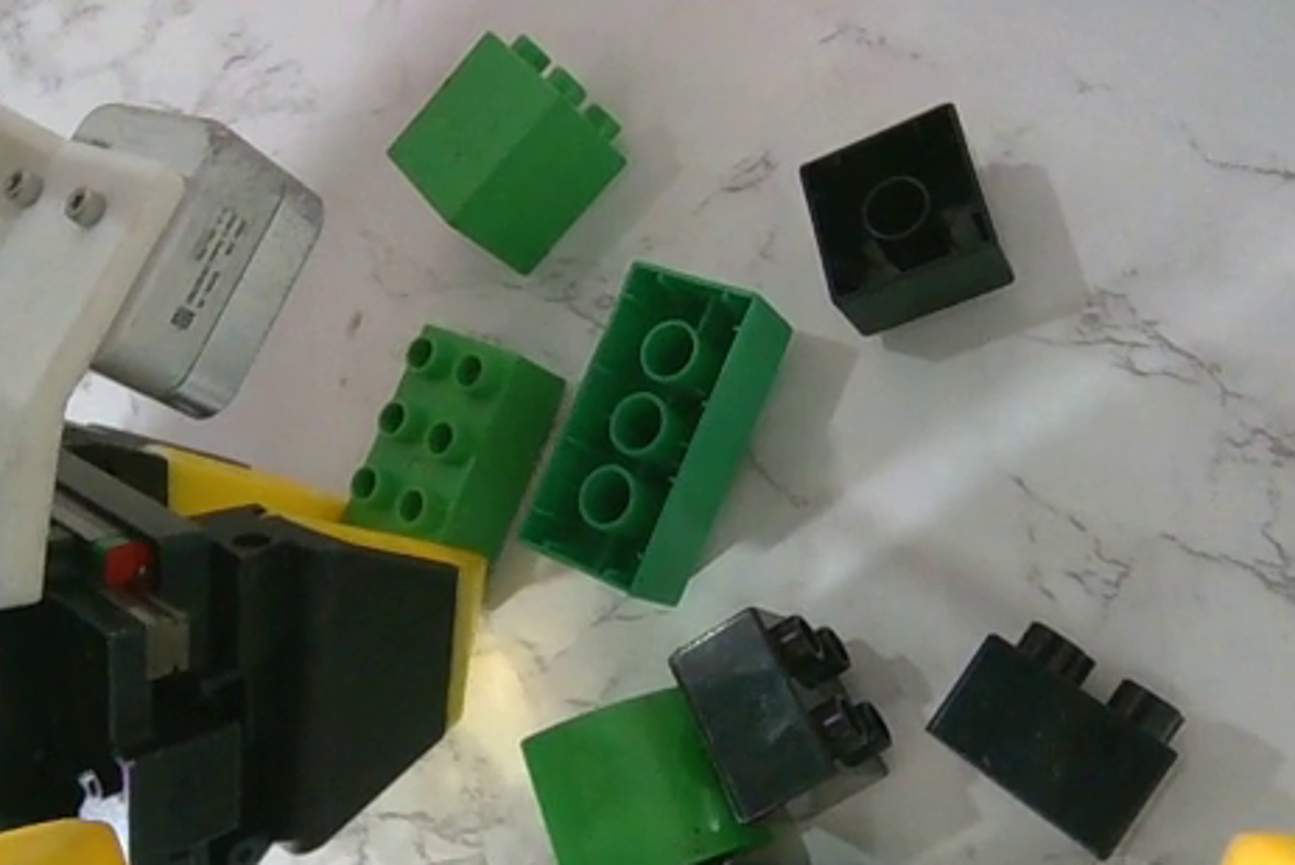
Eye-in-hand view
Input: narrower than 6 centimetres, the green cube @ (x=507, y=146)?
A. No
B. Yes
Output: B
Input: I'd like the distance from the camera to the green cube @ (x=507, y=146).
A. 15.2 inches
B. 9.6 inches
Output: B
